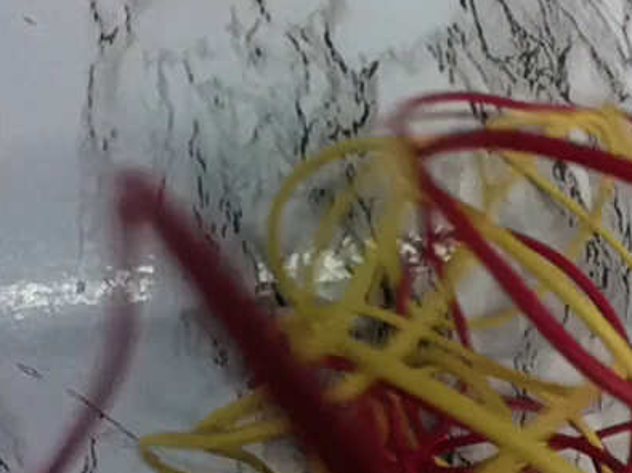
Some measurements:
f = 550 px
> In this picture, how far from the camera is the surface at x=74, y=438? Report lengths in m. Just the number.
0.086
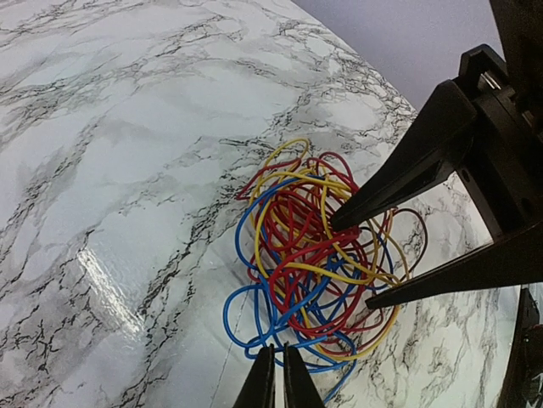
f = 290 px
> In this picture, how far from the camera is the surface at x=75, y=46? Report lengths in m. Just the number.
0.179
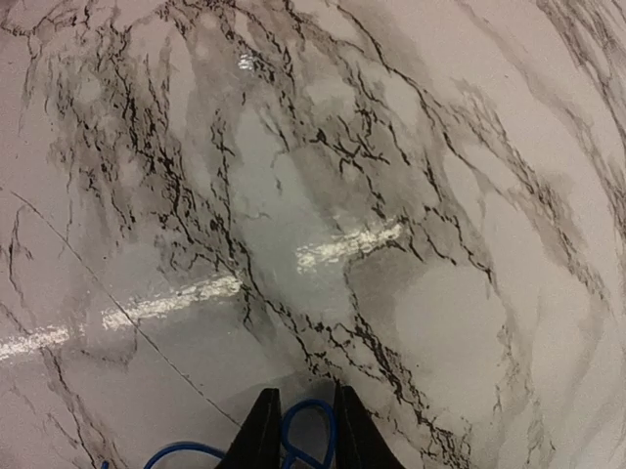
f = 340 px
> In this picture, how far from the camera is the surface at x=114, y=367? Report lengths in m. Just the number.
0.091
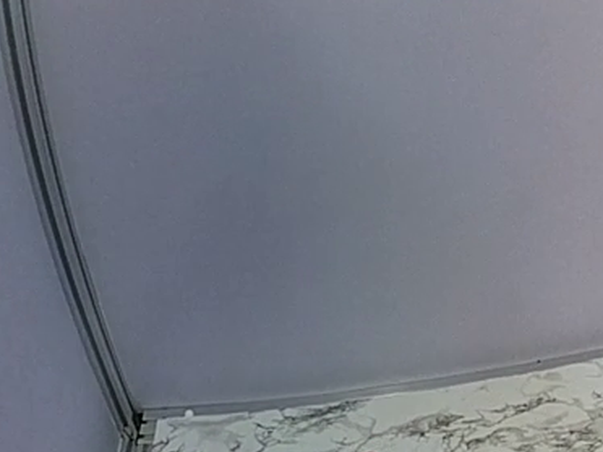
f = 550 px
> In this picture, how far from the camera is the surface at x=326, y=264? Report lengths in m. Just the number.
0.692
